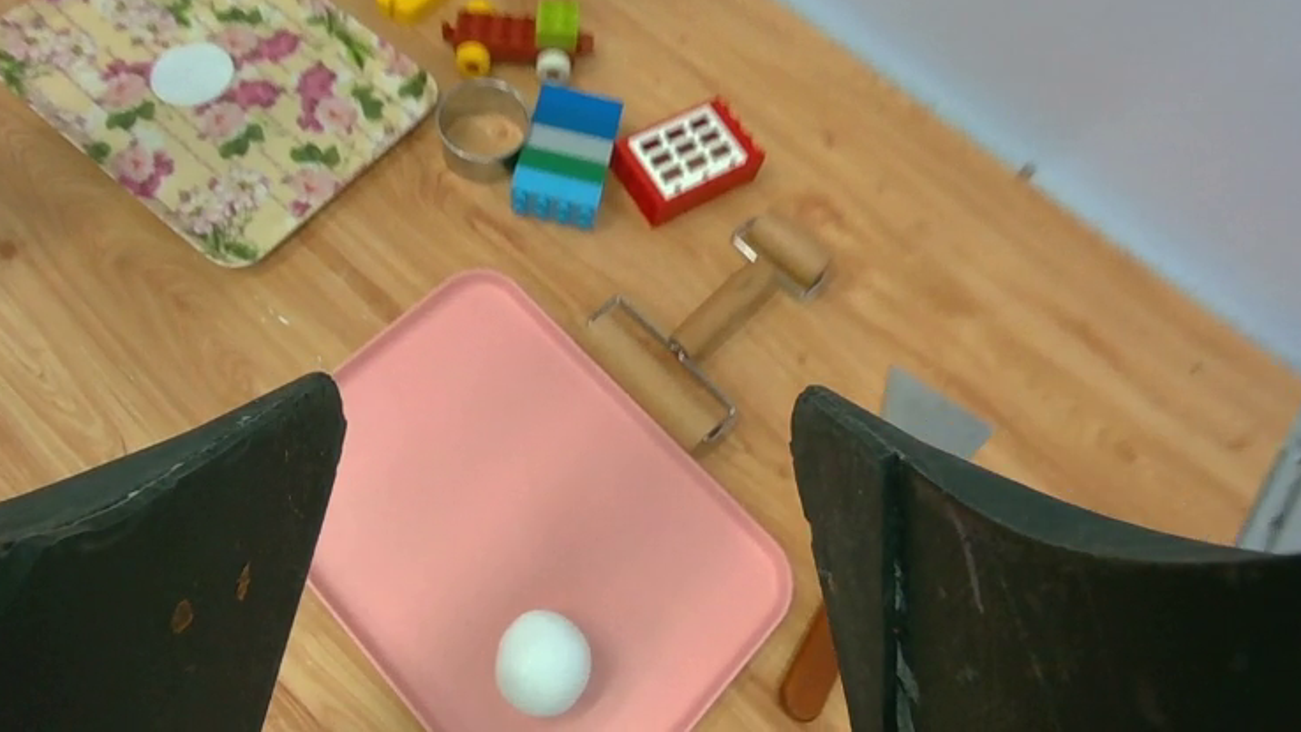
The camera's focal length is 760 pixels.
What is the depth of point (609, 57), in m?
0.630
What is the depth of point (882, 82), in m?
0.650
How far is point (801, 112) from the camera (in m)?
0.627
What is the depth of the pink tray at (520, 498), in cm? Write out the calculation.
Actual size ≈ 22.1 cm
Edge pixels: (386, 676), (645, 417)
Size in the image = √((645 − 386)² + (676 − 417)²) = 366 px
Distance from the camera = focal length × actual size / size in the image = 760 × 22.1 / 366 = 45.9 cm
